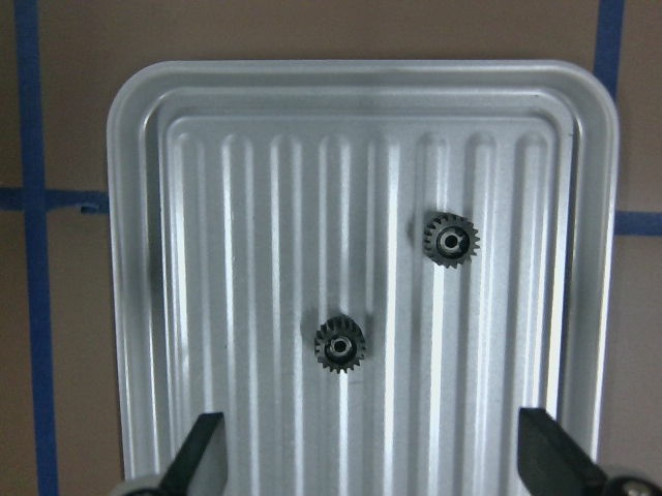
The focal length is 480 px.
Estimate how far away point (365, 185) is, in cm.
20.1
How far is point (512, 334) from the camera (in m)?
0.205
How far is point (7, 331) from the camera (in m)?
0.218
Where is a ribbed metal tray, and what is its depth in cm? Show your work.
Location: (145, 258)
Opposite edges: (113, 278), (609, 278)
Size in pixels = 609 - 113 = 496 px
Actual size ~ 20.4 cm
Distance from the camera = focal length * actual size / size in pixels = 480 * 20.4 / 496 = 19.7 cm
